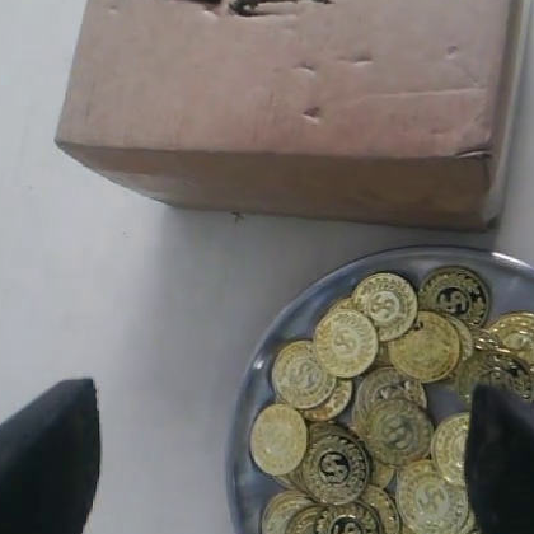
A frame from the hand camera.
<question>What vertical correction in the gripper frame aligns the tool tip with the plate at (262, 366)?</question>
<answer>Move the gripper 9.8 centimetres down.</answer>
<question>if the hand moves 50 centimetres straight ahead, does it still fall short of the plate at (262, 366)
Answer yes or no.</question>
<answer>no</answer>
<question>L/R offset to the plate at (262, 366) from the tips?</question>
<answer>Roughly 1.3 centimetres left.</answer>
